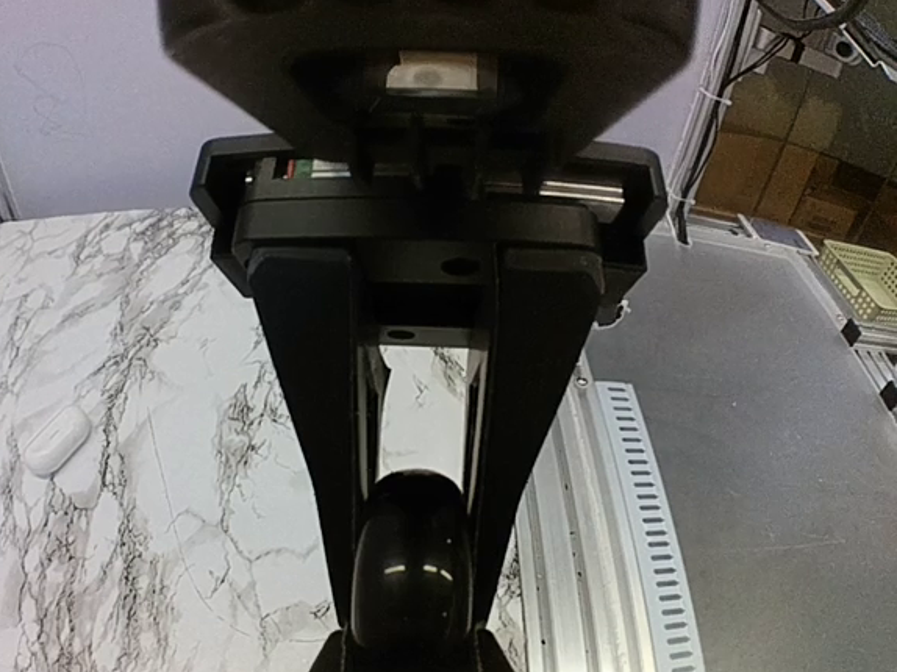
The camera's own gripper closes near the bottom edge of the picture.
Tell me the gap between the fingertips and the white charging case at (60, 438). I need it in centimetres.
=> 38.2 cm
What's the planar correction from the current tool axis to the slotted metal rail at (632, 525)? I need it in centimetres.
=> right: 16.6 cm; down: 16.0 cm
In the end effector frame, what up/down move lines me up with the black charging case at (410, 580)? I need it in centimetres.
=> up: 2.1 cm
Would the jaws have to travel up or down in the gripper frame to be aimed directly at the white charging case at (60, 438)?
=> down
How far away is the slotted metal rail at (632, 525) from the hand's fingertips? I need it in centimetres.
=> 31.7 cm
